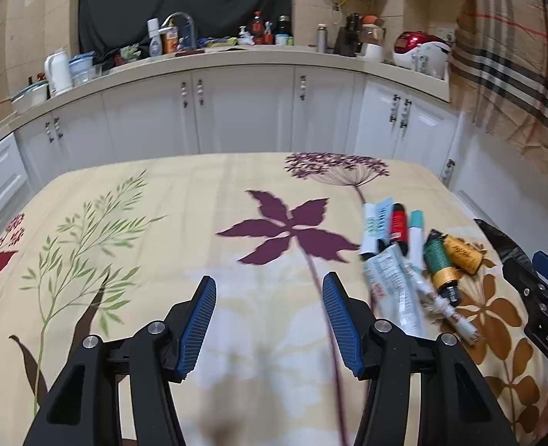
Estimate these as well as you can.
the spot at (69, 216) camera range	24.6 centimetres.
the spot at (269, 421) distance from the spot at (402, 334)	10.3 centimetres.
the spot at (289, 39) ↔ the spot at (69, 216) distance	156.6 centimetres.
